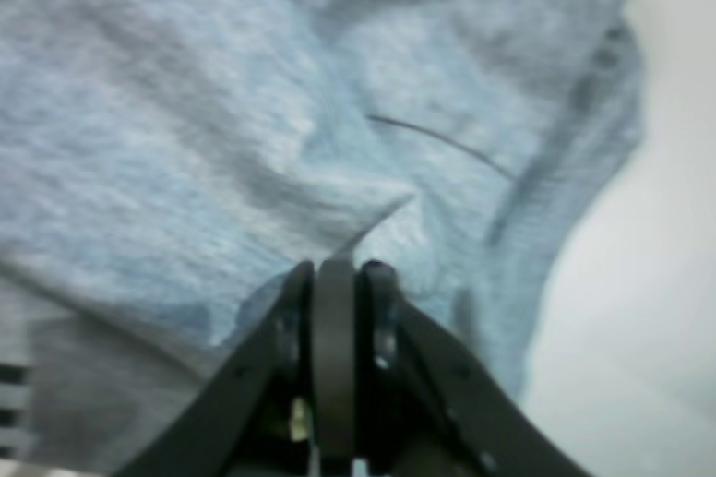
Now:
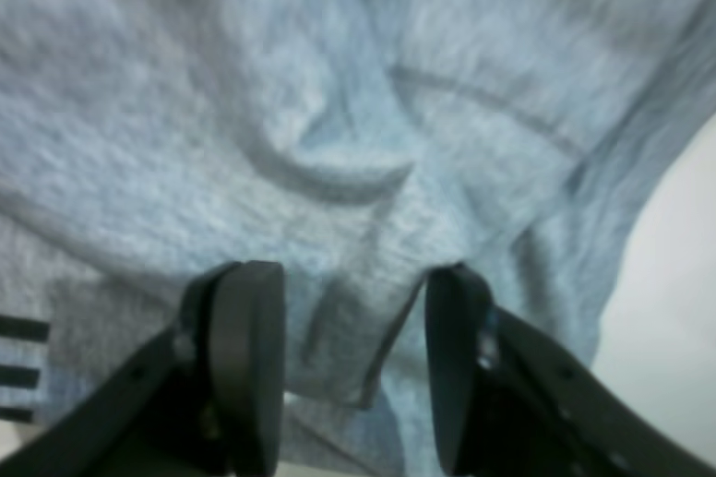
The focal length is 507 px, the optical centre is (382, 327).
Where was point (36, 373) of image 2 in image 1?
[15, 413]
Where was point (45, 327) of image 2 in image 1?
[25, 371]
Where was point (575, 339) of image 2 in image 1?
[501, 377]
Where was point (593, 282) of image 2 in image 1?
[517, 329]
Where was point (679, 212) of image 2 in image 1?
[597, 265]
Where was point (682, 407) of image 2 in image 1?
[614, 438]
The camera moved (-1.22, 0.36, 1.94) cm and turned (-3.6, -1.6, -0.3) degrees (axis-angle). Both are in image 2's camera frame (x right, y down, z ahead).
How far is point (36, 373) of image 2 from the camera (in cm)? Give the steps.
In image 1: (15, 413)
Lens distortion: small
Without the rotation = (15, 413) rotated by (3.6, 1.6, 0.3) degrees = (39, 377)
Disparity in y = 377 - 373 = 4 px, too small to triangulate
Estimated depth ≈ 12.9 cm
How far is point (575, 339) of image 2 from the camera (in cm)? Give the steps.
In image 1: (501, 377)
Lens distortion: small
Without the rotation = (501, 377) rotated by (3.6, 1.6, 0.3) degrees = (515, 346)
Disparity in x = 515 - 575 = -60 px
Pixels from centre = 515 - 382 = 133 px
Depth = (focal length · move right - pixels from centre · move ahead) / disparity = (507 · (-1.22) - 133 · 1.94) / (-60) = (-618.54 - 258.02) / (-60) = -876.56 / (-60) = 14.6 cm
